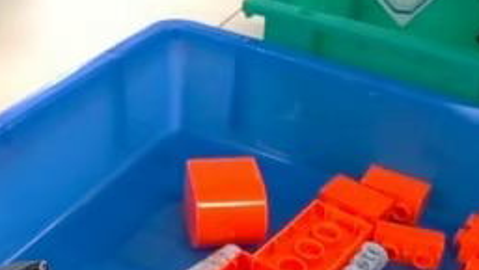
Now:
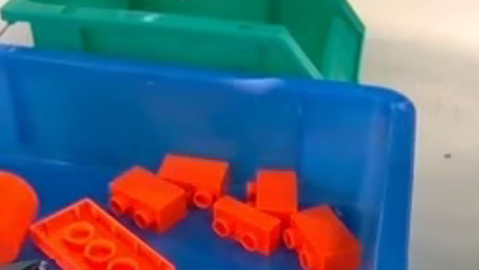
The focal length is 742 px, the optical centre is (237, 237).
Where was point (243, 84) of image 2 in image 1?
[463, 111]
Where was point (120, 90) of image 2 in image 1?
[341, 95]
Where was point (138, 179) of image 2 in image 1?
[344, 182]
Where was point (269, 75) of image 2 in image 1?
out of view
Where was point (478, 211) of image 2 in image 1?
out of view
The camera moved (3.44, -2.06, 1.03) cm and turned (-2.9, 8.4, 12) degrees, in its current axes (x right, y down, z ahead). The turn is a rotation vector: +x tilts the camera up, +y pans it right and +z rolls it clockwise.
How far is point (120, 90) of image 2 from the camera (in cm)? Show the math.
Match in image 1: (341, 95)
Lens distortion: small
Without the rotation = (341, 95) rotated by (2.9, -8.4, -12) degrees = (197, 50)
Shift in x = 197 - 120 = 77 px
Pixels from centre = 197 - 237 = -40 px
Depth = (focal length × move right - pixels from centre × move ahead) / shift = (742 × 3.44 - (-40) × 1.03) / 77 = (2552.48 - (-41.2)) / 77 = 2593.68 / 77 = 33.7 cm
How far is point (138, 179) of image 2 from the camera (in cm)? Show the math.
Match in image 1: (344, 182)
Lens distortion: small
Without the rotation = (344, 182) rotated by (2.9, -8.4, -12) degrees = (218, 135)
Shift in x = 218 - 138 = 80 px
Pixels from centre = 218 - 237 = -19 px
Depth = (focal length × move right - pixels from centre × move ahead) / shift = (742 × 3.44 - (-19) × 1.03) / 80 = (2552.48 - (-19.57)) / 80 = 2572.05 / 80 = 32.2 cm
